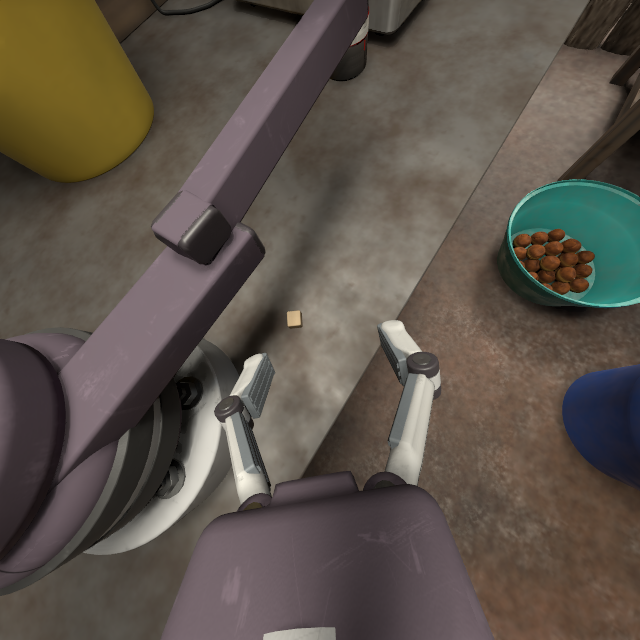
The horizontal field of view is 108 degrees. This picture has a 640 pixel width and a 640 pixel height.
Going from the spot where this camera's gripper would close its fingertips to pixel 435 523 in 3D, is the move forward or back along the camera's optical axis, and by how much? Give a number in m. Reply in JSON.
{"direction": "back", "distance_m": 0.086}

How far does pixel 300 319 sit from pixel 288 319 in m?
0.012

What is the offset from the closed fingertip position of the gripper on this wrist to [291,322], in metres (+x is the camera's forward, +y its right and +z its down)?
(0.102, -0.030, -0.019)

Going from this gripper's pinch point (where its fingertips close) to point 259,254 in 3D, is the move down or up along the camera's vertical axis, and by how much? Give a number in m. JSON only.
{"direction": "up", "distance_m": 0.061}

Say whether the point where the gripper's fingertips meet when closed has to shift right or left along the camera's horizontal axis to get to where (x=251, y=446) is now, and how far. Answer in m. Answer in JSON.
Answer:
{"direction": "left", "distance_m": 0.026}

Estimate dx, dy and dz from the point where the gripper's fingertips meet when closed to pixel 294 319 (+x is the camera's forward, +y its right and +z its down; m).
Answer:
(0.102, -0.027, -0.022)

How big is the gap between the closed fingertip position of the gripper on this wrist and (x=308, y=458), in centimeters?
12.8

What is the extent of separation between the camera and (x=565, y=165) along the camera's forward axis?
1.137 metres

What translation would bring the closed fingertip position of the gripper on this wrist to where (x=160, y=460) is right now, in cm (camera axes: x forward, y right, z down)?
(1.6, -10.1, 6.6)

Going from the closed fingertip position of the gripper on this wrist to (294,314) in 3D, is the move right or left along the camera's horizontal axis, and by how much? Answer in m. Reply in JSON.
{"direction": "left", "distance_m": 0.028}

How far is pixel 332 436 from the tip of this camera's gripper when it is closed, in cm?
92.7

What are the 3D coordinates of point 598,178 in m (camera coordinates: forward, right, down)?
(1.098, 1.321, -0.671)

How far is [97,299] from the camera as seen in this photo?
0.279 meters

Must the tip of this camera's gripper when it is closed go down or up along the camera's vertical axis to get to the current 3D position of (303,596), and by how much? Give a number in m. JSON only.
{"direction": "down", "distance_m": 0.024}

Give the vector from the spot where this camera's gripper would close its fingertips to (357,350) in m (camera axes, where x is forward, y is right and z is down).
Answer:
(0.098, 0.034, 0.008)

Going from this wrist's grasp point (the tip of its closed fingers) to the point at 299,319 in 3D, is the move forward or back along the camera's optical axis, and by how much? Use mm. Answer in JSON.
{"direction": "forward", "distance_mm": 102}

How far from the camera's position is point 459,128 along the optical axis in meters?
0.282

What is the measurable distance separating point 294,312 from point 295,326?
1.4cm

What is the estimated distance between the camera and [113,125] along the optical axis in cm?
30.5
